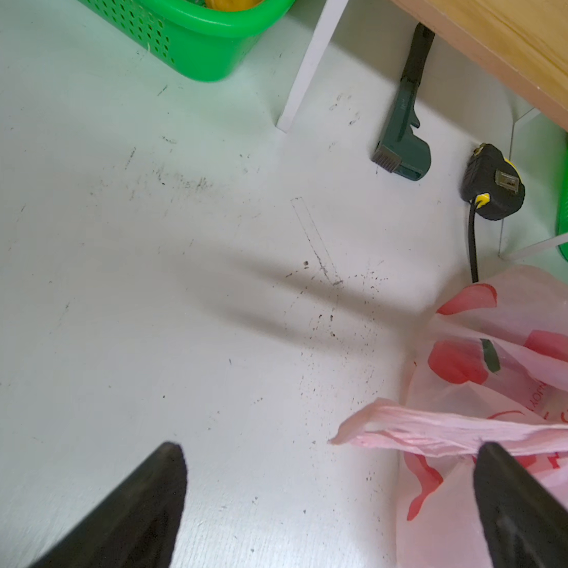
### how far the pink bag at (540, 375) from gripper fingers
20.4 cm.

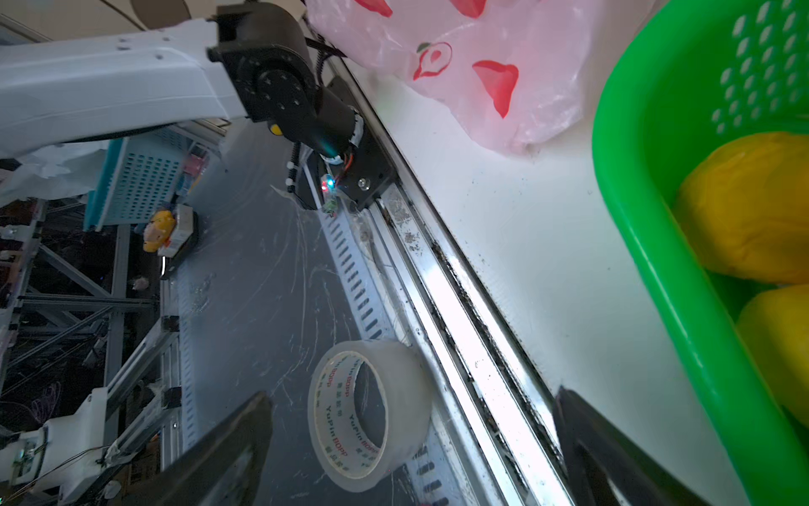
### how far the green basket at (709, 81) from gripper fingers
19.0 cm.

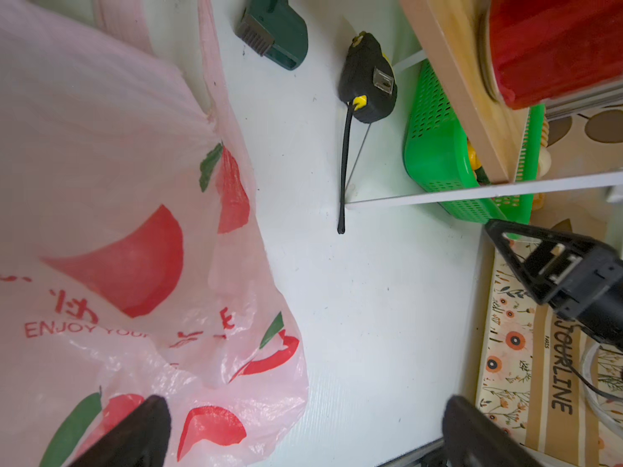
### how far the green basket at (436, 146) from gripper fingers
35.0 cm.

